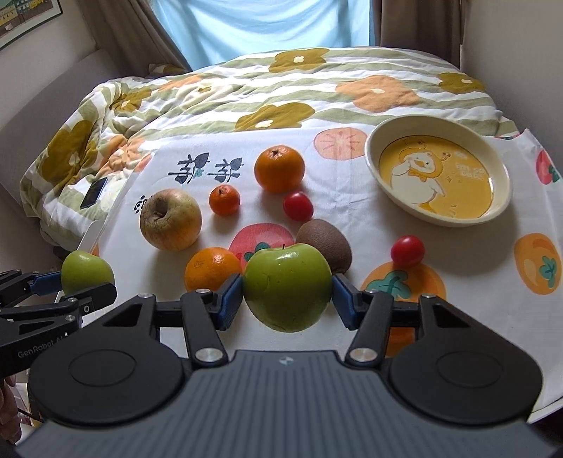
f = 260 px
Query: Which word wrongly describes where the small mandarin seen at column 225, row 199 is relative to the kiwi, left or right?
a. right
b. left
Result: a. right
Query: Suppose the wrinkled apple seen at column 171, row 218 moved straight down the image without any sideways drift. Would it end up in the right half of the frame?
a. yes
b. no
Result: b. no
Query: Taking x to grow rightward, would the offset dx = x_centre - x_object for the wrinkled apple seen at column 171, row 218 be negative or positive?
a. negative
b. positive
Result: b. positive
Query: In 'from the camera, the small mandarin seen at column 225, row 199 is on the ___ of the kiwi', which option is correct, left or right?
a. right
b. left
Result: b. left
